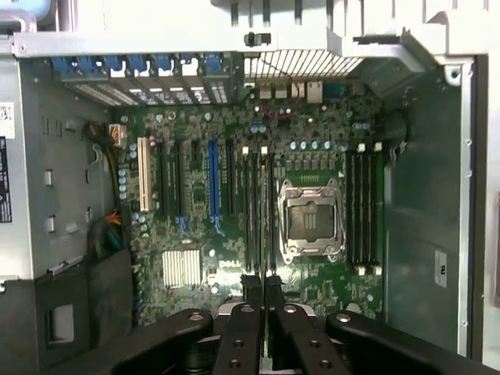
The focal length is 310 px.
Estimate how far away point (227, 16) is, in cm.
38.5
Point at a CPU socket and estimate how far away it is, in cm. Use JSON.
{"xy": [311, 230], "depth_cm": 38.0}
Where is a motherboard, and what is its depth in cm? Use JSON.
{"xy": [262, 185], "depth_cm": 37.8}
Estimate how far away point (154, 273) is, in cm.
38.1
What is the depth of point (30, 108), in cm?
23.3
